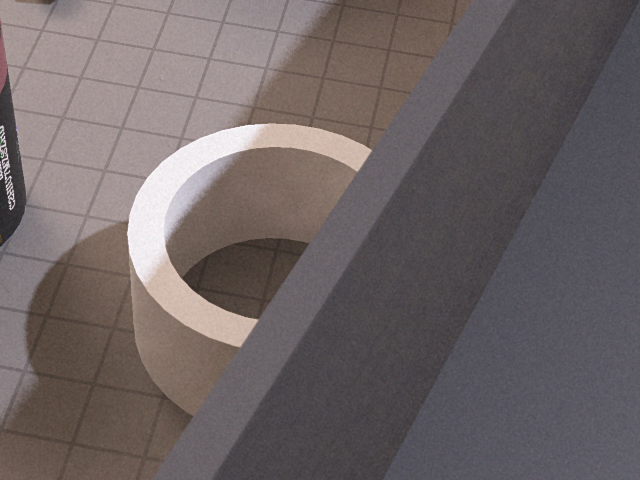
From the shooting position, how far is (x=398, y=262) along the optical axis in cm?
33.0

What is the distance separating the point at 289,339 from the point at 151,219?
0.189 metres

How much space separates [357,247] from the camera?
0.934ft

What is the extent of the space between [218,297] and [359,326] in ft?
0.591

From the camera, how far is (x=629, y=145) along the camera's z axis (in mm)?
550

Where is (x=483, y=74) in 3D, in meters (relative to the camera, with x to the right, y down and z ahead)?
(0.040, -0.041, 0.339)

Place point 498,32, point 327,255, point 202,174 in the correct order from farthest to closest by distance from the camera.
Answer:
point 202,174 > point 498,32 > point 327,255

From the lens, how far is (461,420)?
459 mm

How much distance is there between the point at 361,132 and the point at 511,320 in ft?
0.353

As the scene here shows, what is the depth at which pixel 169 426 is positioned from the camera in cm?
45.4

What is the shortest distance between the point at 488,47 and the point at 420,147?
41 mm

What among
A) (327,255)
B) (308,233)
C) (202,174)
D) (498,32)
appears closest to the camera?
(327,255)

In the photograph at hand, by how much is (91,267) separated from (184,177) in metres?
0.059

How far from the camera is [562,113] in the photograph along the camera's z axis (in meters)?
0.510

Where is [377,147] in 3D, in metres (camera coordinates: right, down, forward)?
(0.013, -0.021, 0.304)

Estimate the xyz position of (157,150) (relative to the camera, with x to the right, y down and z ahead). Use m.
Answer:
(-0.063, -0.035, 0.536)

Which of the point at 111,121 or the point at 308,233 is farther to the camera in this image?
the point at 111,121

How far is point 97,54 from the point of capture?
1.871ft

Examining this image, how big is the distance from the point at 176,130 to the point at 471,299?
145 mm

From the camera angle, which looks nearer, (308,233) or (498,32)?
(498,32)

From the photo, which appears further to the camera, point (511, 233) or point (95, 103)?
point (95, 103)

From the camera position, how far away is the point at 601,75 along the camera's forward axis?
576 millimetres

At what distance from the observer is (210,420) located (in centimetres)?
25.5
